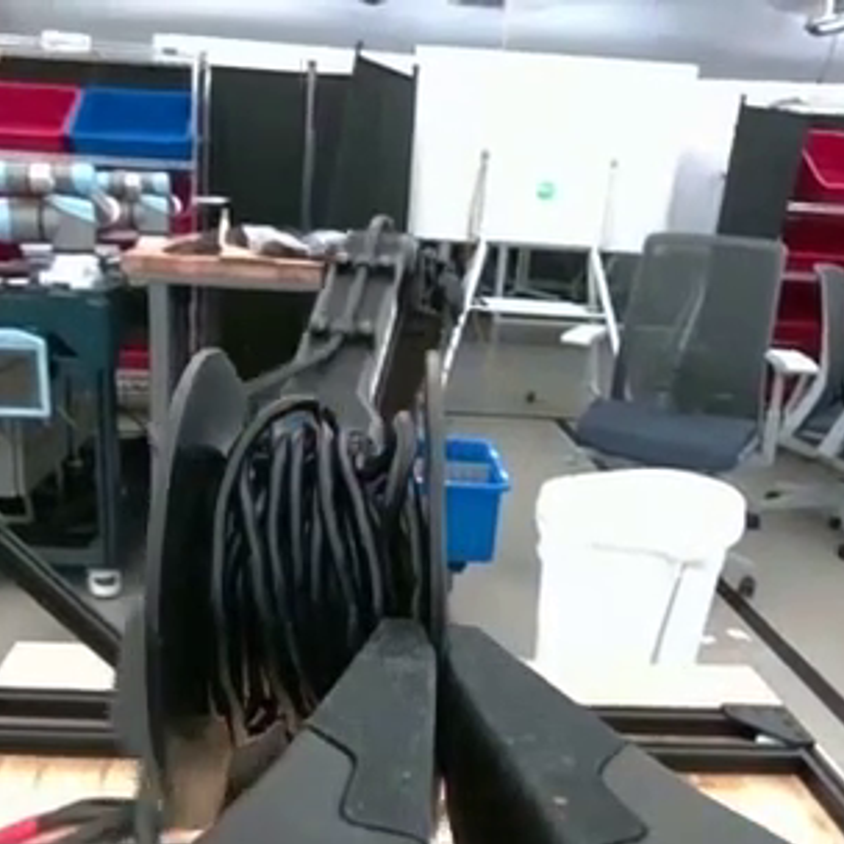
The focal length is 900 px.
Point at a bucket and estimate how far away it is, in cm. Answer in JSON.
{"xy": [639, 526], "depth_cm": 181.8}
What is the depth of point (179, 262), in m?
2.36
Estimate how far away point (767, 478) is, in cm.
393.8
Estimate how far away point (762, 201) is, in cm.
427.7
